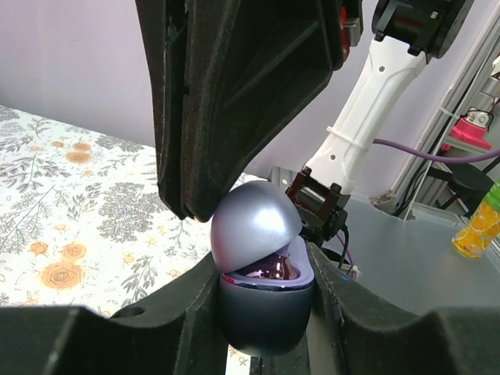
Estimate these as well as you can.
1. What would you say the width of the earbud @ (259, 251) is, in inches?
About 1.1 in, judging by the image.
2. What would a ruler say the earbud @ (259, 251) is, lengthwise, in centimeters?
About 5.3 cm.
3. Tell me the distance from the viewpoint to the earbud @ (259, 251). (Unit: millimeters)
It's 95 mm away.
